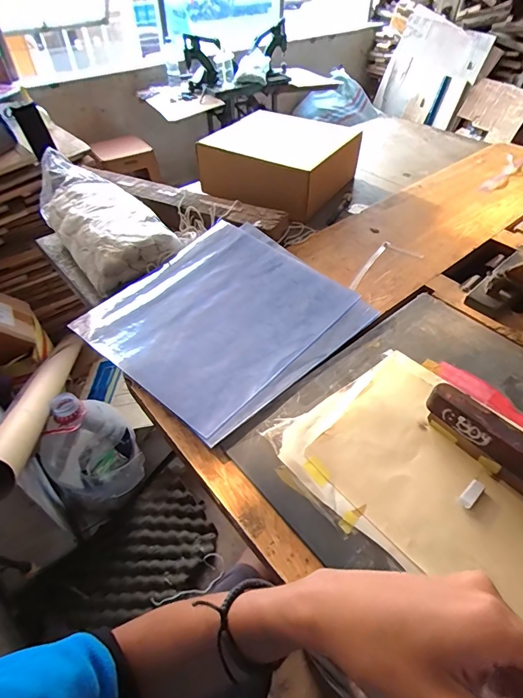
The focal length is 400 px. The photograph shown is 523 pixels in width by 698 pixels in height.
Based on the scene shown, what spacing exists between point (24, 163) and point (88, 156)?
0.208 meters

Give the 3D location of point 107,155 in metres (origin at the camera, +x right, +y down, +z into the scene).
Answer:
(-0.779, -0.980, 2.015)

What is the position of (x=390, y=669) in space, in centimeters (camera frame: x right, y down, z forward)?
(6.2, 15.4, 19.1)

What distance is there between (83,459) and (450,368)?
3.145 ft

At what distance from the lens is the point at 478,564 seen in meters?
0.344

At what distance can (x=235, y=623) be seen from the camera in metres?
0.263

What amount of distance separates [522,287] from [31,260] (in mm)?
1547

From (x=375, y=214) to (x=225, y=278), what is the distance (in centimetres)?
36.6

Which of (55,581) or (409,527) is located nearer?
(409,527)

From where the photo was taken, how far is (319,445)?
0.427 meters

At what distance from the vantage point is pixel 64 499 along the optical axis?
1.239 metres

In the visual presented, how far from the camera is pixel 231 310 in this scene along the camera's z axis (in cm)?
56.2

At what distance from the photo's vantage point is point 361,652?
0.201 metres

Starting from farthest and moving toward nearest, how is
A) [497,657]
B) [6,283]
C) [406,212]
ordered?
[6,283] > [406,212] > [497,657]

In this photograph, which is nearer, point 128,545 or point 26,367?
point 128,545

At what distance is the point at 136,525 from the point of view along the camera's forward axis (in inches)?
46.43

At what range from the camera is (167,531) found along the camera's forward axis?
3.821 feet

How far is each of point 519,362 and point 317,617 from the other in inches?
17.14

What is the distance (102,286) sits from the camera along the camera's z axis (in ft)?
2.056

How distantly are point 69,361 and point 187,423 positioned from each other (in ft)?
3.553

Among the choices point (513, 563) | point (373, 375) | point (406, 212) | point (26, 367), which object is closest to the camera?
point (513, 563)

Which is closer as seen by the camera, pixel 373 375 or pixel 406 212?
pixel 373 375

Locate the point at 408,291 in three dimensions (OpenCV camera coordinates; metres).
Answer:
(0.228, -0.090, 0.619)
